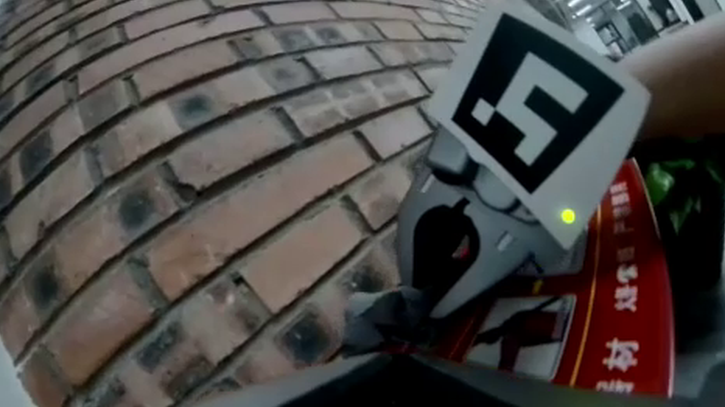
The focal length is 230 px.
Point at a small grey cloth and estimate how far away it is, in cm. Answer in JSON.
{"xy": [389, 317], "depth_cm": 16.4}
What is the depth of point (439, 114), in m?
0.100
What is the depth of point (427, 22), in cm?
41.2
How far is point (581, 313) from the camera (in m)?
0.106
